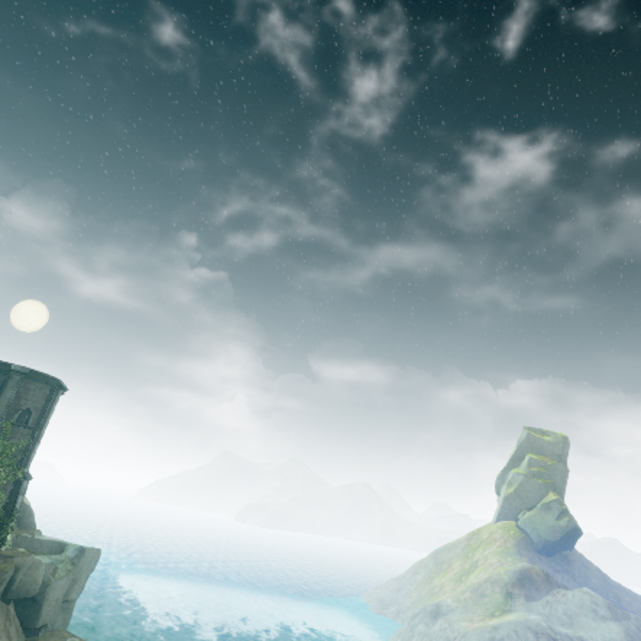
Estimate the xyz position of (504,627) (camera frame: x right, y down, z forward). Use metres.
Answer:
(14.54, 23.50, 38.14)

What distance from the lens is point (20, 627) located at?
29873 millimetres

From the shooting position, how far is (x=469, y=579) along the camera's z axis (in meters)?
55.5

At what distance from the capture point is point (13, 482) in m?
30.2

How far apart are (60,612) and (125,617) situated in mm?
45929

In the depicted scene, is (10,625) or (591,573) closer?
(10,625)

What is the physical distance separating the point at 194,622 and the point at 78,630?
53.3 ft

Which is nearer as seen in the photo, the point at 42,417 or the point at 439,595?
the point at 42,417

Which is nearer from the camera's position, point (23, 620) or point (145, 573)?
point (23, 620)

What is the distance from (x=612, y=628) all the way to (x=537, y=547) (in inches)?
754

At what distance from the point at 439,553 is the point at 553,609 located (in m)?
26.4

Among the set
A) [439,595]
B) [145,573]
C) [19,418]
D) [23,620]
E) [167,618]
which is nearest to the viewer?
[23,620]

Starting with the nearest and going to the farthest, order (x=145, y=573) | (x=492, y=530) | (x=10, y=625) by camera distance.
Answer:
(x=10, y=625), (x=492, y=530), (x=145, y=573)

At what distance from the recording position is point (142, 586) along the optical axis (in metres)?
79.6

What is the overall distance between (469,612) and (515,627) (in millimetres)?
5750

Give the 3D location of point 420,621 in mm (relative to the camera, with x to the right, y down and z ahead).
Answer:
(9087, 26072, 43522)

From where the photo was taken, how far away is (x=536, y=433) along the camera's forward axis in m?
71.0

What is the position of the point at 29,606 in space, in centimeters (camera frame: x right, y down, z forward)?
(-1704, 1669, 3056)

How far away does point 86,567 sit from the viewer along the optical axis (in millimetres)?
33832

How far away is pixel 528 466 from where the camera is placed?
6753cm

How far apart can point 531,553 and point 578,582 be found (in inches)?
220

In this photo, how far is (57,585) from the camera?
104 feet

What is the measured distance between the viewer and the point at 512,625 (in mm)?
37930
